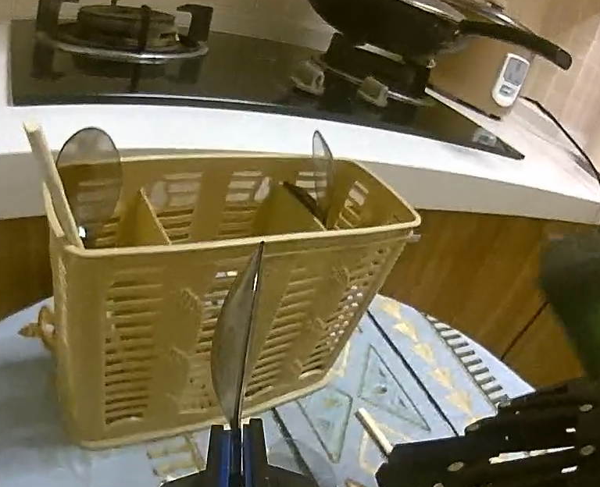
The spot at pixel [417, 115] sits 66 cm from the camera.
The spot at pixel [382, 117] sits 56 cm from the camera.
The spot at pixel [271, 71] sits 59 cm from the camera.
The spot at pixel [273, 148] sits 38 cm from the camera.
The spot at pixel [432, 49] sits 69 cm from the camera.
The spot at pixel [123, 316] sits 19 cm from the camera.
